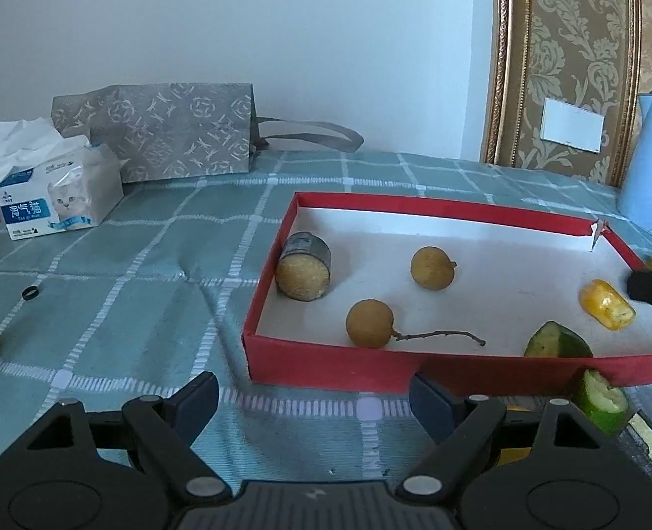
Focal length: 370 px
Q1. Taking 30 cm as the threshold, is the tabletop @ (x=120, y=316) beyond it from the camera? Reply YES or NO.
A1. NO

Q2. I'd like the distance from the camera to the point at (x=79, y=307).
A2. 23 cm

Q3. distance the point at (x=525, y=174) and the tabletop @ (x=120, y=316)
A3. 62 cm

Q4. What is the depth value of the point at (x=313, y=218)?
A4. 33 cm

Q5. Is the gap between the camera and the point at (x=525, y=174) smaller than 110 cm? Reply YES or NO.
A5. YES

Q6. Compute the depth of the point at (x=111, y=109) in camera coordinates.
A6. 39 cm

